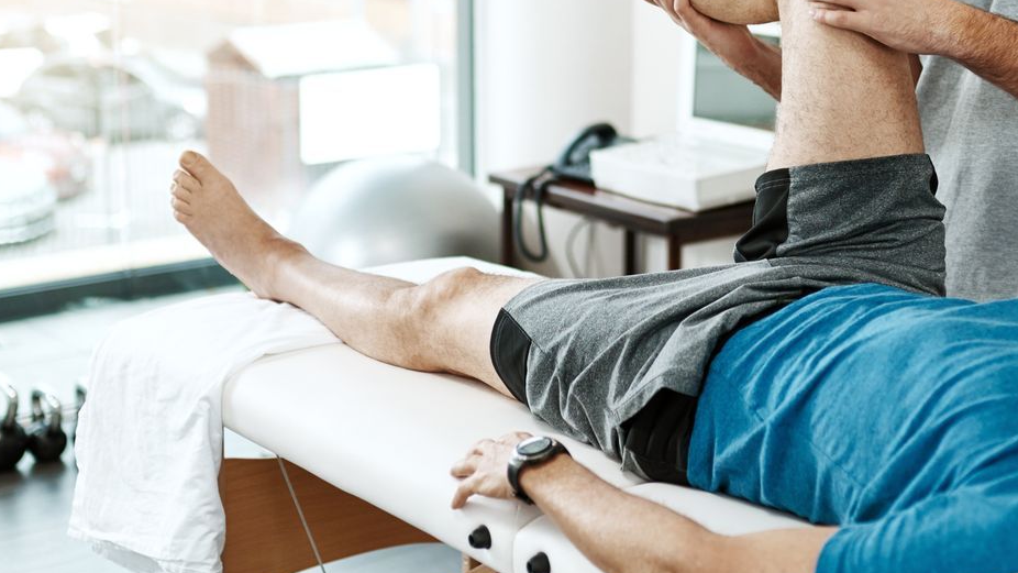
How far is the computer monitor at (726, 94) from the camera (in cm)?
350.2
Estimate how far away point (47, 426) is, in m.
3.393
